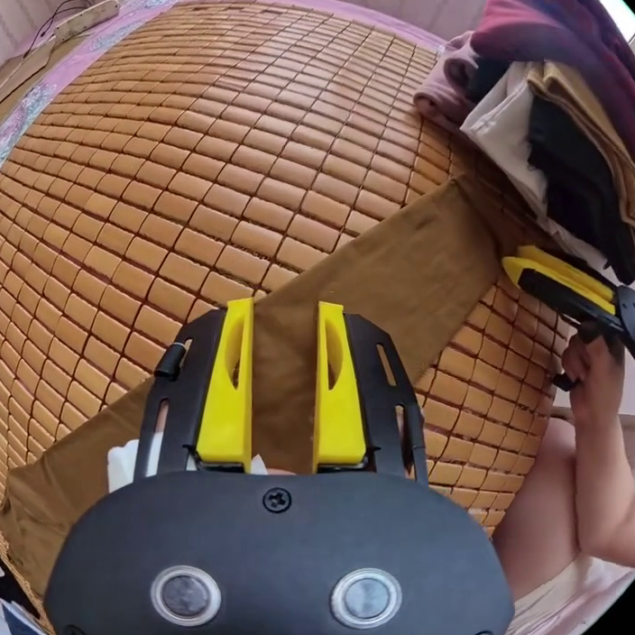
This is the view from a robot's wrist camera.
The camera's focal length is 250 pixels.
how far away is the sleeve near (x=392, y=284) from the bed mat near (x=168, y=157)
(Unit: centimeters) 23.8 centimeters
What distance separates the sleeve near (x=392, y=284) from the camera in centimeters? 20.2 centimeters
From the camera, how far is the bed mat near (x=168, y=157) in centimeters? 18.4 centimeters
I want to know how far pixel (x=215, y=284) is from the camera. (Unit: centimeters) 18.1 centimeters
